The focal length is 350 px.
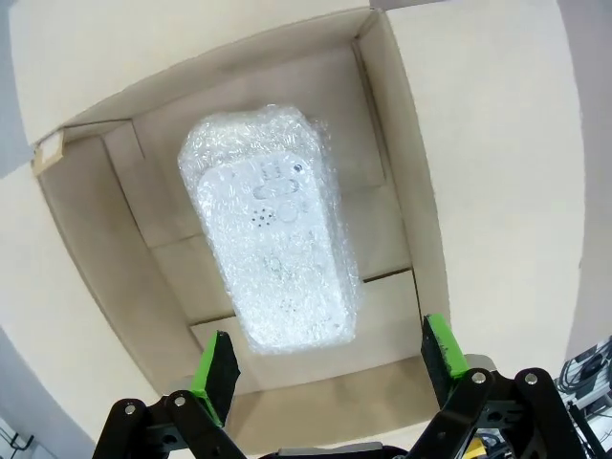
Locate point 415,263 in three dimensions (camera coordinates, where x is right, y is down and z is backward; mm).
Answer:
(101, 27, -307)

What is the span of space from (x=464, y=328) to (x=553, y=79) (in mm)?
185

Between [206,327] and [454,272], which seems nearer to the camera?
[454,272]

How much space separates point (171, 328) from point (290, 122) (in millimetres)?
246

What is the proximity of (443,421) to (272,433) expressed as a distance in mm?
326

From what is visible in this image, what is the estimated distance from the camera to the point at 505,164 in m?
0.185

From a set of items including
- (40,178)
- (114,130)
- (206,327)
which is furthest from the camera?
(206,327)

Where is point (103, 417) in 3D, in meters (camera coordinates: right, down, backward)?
(-0.208, 0.189, -0.278)

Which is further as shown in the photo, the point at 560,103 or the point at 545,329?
the point at 545,329

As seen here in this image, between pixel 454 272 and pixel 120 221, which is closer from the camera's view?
pixel 454 272

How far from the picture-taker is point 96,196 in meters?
0.258

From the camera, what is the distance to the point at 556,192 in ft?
0.621

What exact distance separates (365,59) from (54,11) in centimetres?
22.7

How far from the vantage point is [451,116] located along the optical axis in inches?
6.93

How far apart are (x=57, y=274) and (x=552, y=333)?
1.337 ft

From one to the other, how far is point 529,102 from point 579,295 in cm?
34.1

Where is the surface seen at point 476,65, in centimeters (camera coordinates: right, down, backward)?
(9.7, -9.5, -16.3)

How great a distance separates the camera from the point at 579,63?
246mm

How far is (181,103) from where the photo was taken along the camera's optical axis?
0.886 ft

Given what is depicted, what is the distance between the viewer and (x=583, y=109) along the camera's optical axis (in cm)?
26.4

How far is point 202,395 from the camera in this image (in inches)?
4.05

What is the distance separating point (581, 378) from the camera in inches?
24.43

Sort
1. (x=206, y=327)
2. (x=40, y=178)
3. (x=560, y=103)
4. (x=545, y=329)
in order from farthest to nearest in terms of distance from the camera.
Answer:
(x=206, y=327) → (x=545, y=329) → (x=40, y=178) → (x=560, y=103)
